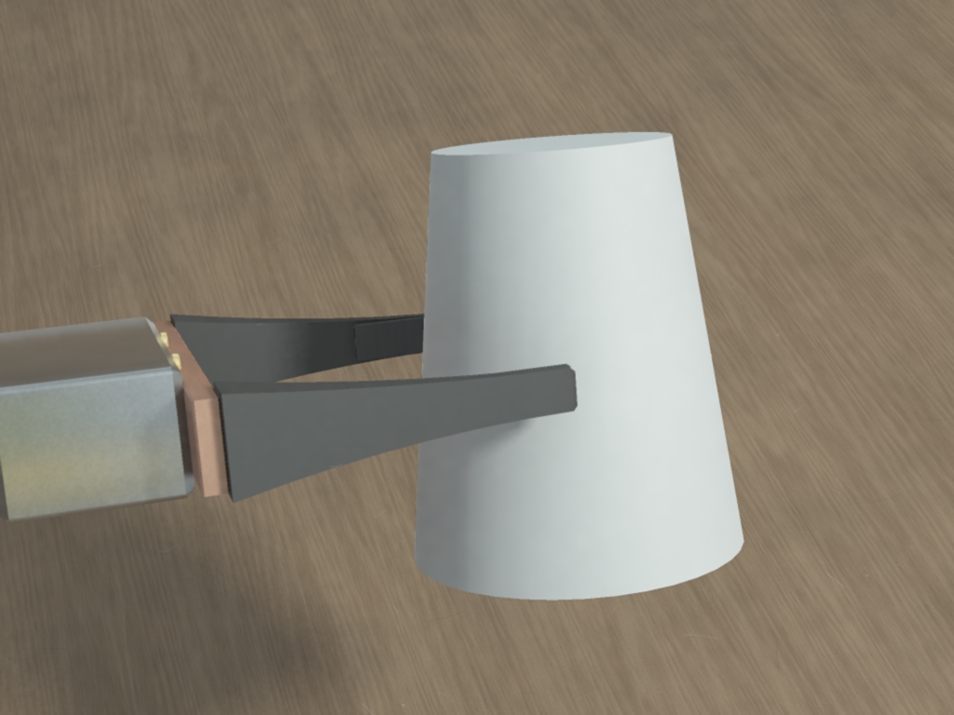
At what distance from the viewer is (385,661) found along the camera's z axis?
592mm

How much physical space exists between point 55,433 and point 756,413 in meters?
0.402

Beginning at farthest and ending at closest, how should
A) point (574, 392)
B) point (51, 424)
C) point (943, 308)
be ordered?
point (943, 308), point (574, 392), point (51, 424)

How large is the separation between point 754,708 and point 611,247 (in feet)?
0.845

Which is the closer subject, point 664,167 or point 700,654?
point 664,167

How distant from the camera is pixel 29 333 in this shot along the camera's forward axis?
1.347 feet

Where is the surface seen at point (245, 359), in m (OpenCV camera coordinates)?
(-0.064, 0.001, 0.440)

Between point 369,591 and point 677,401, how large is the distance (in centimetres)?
25.7

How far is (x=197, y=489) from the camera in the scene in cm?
65.6

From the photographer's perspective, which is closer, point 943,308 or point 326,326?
point 326,326

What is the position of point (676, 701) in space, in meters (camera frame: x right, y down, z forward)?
(0.073, 0.125, 0.577)

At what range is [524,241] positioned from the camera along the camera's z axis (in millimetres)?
378

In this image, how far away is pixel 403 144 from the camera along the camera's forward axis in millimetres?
834

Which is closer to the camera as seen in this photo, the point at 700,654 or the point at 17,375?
the point at 17,375

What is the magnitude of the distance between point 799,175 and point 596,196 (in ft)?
1.498

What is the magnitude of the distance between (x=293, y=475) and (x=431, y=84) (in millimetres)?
563

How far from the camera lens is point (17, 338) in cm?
40.4

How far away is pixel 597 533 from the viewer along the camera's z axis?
38.2cm

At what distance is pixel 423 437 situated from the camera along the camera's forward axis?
0.354 meters

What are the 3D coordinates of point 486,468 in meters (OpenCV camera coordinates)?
(0.002, 0.027, 0.388)

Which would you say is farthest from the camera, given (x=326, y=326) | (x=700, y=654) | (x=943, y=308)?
(x=943, y=308)

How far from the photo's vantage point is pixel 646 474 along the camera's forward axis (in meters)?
0.384

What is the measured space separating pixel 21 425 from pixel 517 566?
122mm
